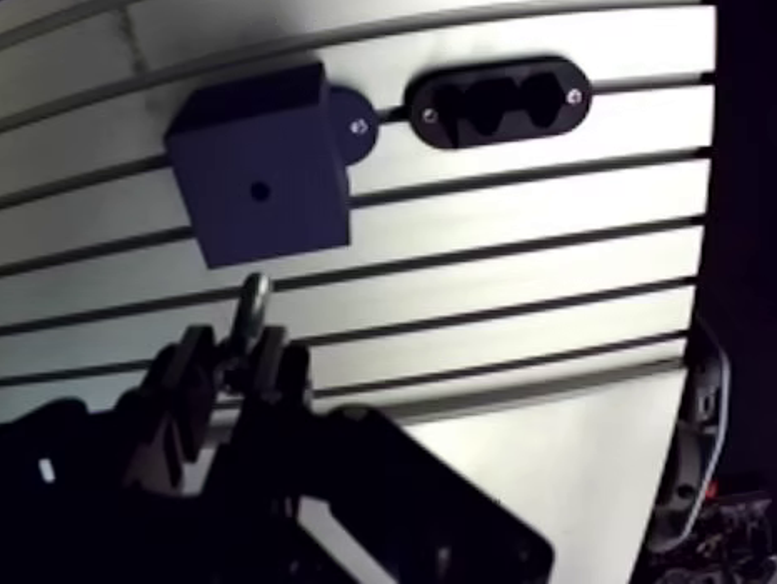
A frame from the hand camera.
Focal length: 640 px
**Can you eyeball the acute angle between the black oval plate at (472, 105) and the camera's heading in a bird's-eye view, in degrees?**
Around 84°.

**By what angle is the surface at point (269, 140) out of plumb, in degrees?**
Around 89°.

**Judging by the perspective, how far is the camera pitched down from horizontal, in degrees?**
Around 55°.

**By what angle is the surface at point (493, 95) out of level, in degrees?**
Around 76°.

